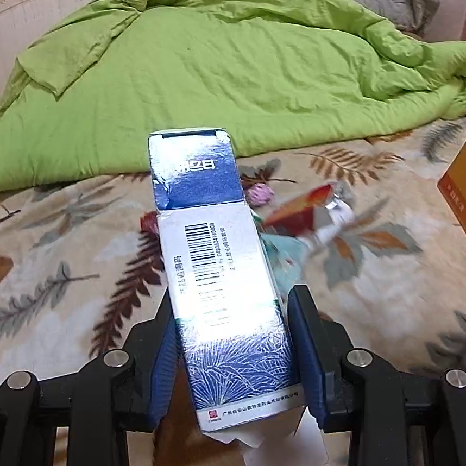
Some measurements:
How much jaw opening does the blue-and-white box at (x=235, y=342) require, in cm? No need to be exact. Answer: About 3 cm.
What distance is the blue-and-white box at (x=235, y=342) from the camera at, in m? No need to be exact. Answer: I'd say 0.09 m.
